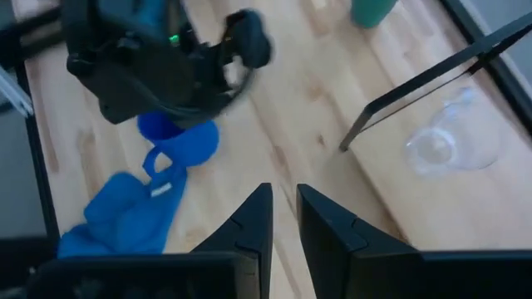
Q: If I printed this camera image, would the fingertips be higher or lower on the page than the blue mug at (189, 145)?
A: lower
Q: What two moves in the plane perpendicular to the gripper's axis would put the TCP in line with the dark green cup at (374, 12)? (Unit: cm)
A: 15.5 cm to the right, then 10.7 cm up
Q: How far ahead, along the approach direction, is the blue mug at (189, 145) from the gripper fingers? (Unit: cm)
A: about 23.5 cm
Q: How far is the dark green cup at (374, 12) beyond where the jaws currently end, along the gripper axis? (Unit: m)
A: about 0.359 m
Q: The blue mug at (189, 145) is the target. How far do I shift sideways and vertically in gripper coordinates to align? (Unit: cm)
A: 11.0 cm to the left, then 6.5 cm down
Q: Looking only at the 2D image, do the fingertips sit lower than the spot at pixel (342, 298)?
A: no
